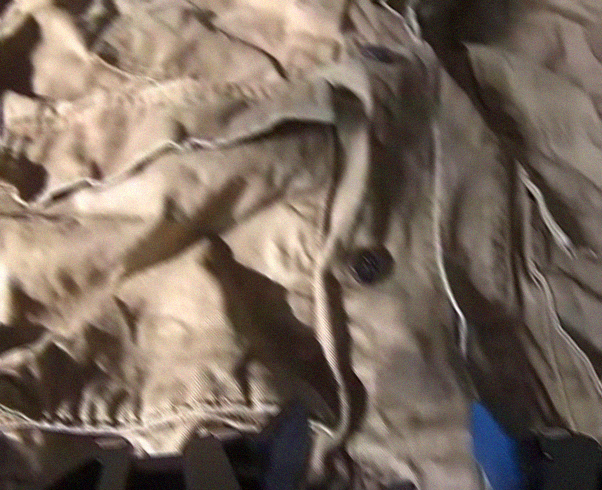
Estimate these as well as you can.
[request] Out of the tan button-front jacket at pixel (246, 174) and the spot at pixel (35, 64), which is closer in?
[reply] Between the spot at pixel (35, 64) and the tan button-front jacket at pixel (246, 174), the nearer to the camera turns out to be the tan button-front jacket at pixel (246, 174).
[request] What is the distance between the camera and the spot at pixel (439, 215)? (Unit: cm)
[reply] The spot at pixel (439, 215) lies at roughly 25.7 cm from the camera.
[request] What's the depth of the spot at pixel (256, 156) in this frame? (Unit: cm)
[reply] Looking through the camera, the spot at pixel (256, 156) is about 22.4 cm away.
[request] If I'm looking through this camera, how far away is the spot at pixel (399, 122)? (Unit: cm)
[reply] The estimated depth of the spot at pixel (399, 122) from the camera is 25.6 cm.
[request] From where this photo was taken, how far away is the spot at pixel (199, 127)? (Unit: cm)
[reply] From the viewpoint of this photo, the spot at pixel (199, 127) is 22.7 cm away.
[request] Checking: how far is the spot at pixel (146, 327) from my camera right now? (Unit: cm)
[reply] Looking through the camera, the spot at pixel (146, 327) is about 20.0 cm away.
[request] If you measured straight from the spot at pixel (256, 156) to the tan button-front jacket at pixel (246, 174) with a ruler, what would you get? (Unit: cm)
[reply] distance from the spot at pixel (256, 156) to the tan button-front jacket at pixel (246, 174) is roughly 0.9 cm
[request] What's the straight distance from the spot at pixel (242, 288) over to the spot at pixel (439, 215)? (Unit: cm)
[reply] In the real scene, the spot at pixel (242, 288) and the spot at pixel (439, 215) are separated by 10.7 cm, point to point.
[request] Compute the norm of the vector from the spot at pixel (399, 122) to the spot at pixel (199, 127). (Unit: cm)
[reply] The straight-line distance between the spot at pixel (399, 122) and the spot at pixel (199, 127) is 9.9 cm.
